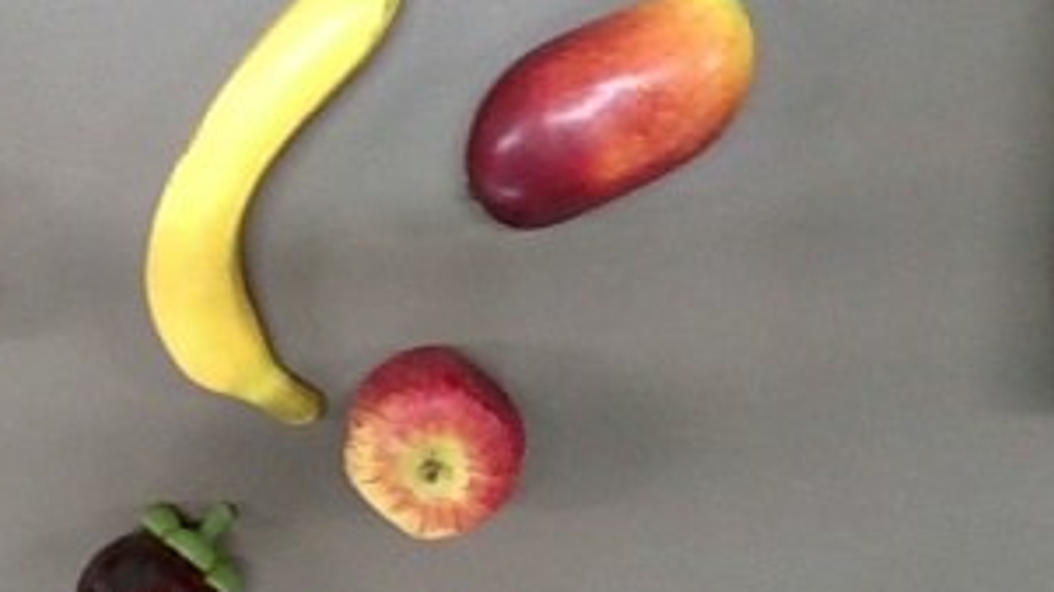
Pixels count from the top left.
**If an object sitting exactly at the photo's centre swapped places with the banana, which way would the banana move, right or left? Return JSON.**
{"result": "right"}

**If you ran np.flipud on the photo, which side would the banana appear on, left or right? Return JSON.**
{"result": "left"}

